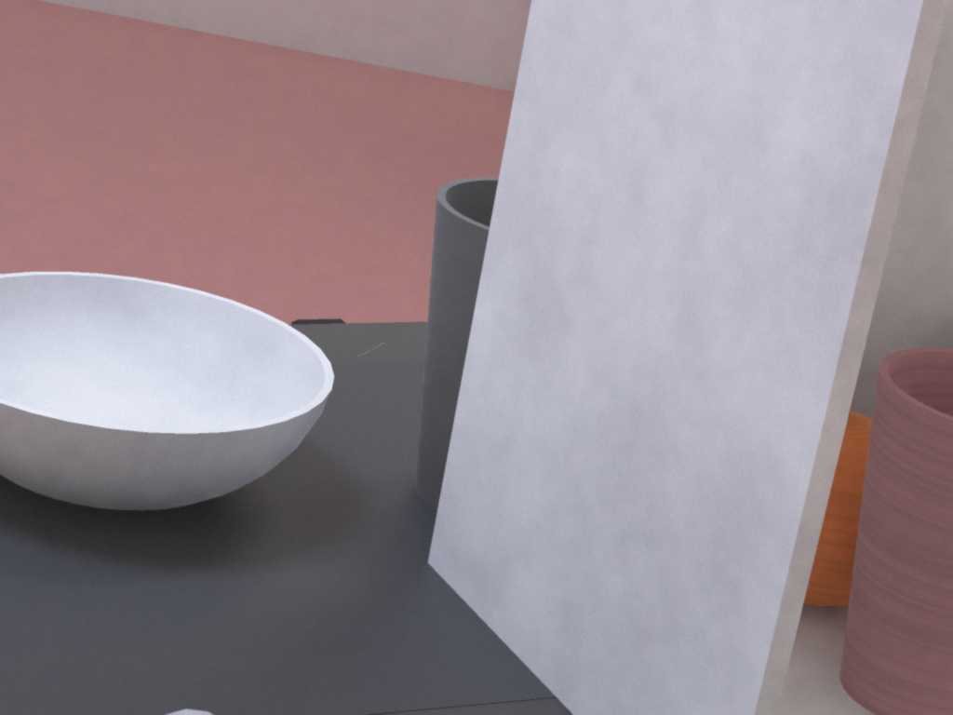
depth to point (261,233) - 3.36 meters
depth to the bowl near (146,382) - 0.95 meters
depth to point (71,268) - 3.11 meters
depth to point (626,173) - 0.77 meters
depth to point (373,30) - 4.28 meters
